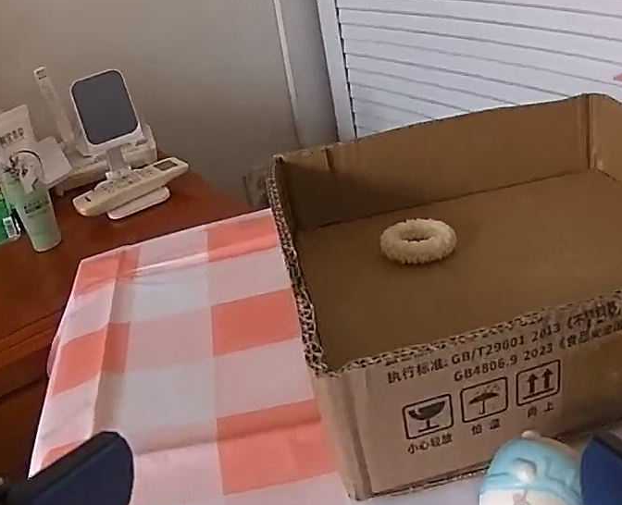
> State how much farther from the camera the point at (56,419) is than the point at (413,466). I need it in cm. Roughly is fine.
10
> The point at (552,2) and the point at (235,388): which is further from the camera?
point at (552,2)
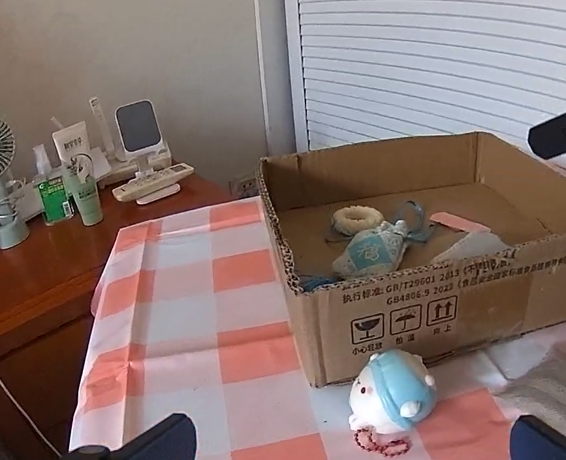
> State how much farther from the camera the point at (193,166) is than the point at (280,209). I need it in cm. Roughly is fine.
59
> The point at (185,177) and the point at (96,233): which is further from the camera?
point at (185,177)
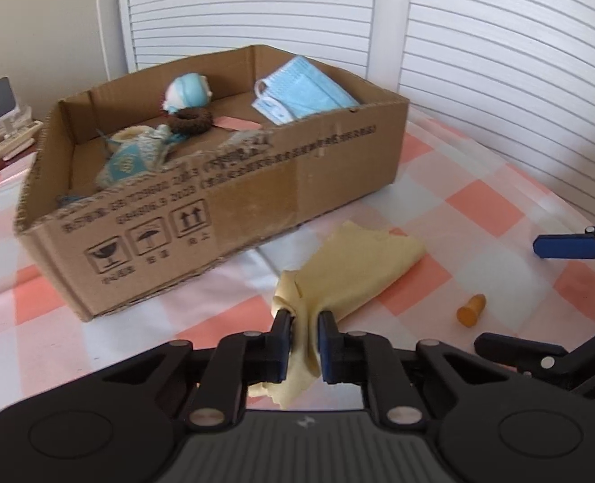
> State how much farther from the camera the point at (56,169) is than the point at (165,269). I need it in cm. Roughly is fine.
3
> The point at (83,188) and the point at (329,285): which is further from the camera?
point at (83,188)
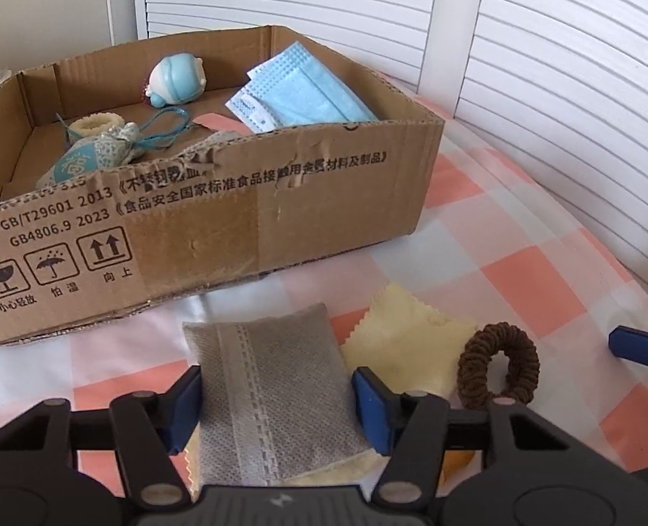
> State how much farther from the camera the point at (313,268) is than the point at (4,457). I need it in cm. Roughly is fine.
16
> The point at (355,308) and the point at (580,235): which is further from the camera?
point at (580,235)
